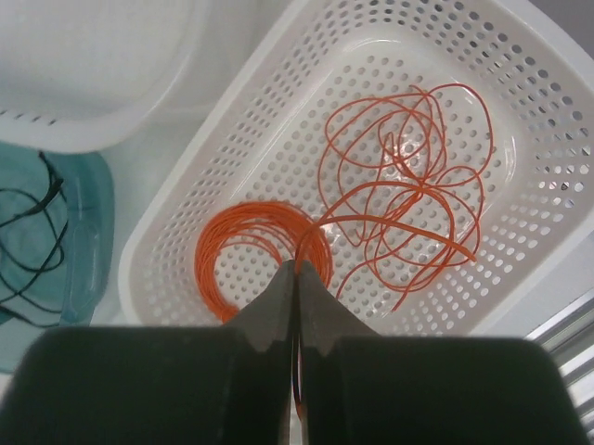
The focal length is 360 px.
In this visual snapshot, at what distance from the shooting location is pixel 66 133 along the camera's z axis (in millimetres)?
211

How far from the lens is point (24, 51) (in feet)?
1.189

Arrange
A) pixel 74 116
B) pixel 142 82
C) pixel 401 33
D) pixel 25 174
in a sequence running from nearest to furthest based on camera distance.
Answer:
pixel 74 116
pixel 401 33
pixel 142 82
pixel 25 174

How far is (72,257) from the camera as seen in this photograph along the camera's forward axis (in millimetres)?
301

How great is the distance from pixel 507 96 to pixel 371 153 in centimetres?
11.1

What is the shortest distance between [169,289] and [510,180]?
1.023 feet

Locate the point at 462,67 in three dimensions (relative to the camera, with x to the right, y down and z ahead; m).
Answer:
(0.130, -0.127, 0.285)

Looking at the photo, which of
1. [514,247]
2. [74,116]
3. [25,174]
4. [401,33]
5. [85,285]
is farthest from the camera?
[25,174]

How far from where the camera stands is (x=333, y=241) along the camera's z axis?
0.338m

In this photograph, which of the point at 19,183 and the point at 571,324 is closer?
the point at 571,324

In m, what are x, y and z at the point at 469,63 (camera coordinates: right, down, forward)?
(0.132, -0.127, 0.278)

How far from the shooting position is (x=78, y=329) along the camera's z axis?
0.034 metres

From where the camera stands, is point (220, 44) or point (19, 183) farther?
point (19, 183)

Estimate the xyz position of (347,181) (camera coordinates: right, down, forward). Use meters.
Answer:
(0.044, -0.041, 0.326)

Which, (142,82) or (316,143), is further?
(142,82)

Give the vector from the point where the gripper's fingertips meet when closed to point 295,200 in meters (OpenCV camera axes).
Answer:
(-0.001, -0.042, 0.189)

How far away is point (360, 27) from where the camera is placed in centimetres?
29.1

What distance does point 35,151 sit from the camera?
0.376 m

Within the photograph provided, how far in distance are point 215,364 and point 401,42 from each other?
0.324m

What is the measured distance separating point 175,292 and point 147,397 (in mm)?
327

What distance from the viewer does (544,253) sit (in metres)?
0.236

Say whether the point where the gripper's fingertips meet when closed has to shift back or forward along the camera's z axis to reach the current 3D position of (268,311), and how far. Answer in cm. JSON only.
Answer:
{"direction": "back", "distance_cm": 6.2}

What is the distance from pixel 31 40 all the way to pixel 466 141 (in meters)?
0.429

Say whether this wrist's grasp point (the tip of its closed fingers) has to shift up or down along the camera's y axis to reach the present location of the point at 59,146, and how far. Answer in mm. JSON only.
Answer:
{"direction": "up", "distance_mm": 66}

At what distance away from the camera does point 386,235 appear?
0.328 m

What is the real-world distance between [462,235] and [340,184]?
0.115 metres

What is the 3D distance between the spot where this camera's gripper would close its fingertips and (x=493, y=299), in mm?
173
